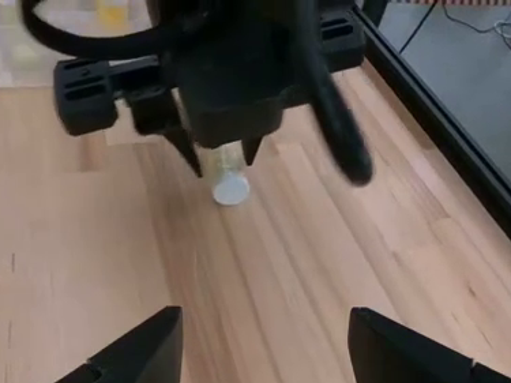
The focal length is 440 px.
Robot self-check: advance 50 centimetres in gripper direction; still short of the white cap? no
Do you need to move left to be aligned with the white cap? yes
